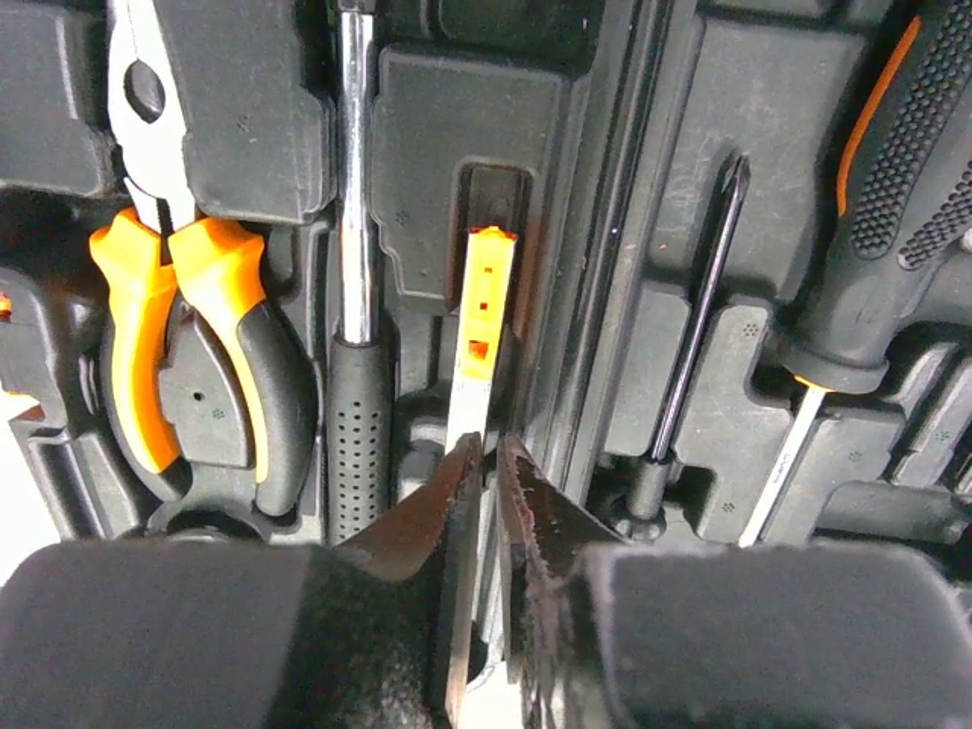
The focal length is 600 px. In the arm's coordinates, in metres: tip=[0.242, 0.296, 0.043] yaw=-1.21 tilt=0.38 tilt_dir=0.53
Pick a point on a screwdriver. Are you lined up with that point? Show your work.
Screwdriver: pixel (653, 477)
Where the gripper would land: (492, 417)
Gap right in the image ≈ 0.046 m
Gap up in the image ≈ -0.020 m
Image right, in the arm's axes = (cos(yaw), sin(yaw)) = (cos(-1.21), sin(-1.21)) = (0.353, -0.936)
Image up, in the arm's axes = (-sin(yaw), cos(yaw)) = (0.936, 0.353)
Move = gap right * image right + gap up * image up = 0.046 * (0.353, -0.936) + (-0.020) * (0.936, 0.353) = (-0.002, -0.050) m
New position = tip + move = (0.242, 0.296) + (-0.002, -0.050) = (0.240, 0.246) m
Length of the move = sqrt((-0.002)^2 + (-0.050)^2) = 0.050 m
Lined up (within 0.02 m)? 0.050 >= 0.02, so no
